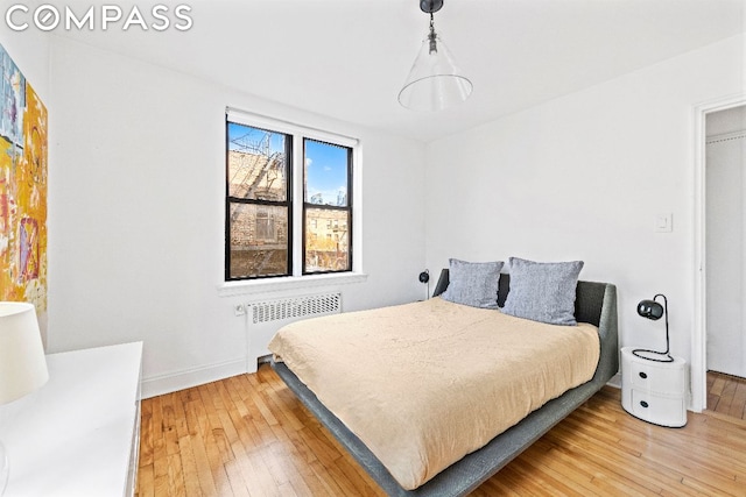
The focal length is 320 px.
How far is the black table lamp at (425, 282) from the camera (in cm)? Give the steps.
Edge pixels: (426, 268), (426, 299)
True size: about 37.6 cm
Apparent size = 299 - 268 = 31 px
Depth = focal length * true size / apparent size = 320 * 37.6 / 31 = 388.1 cm
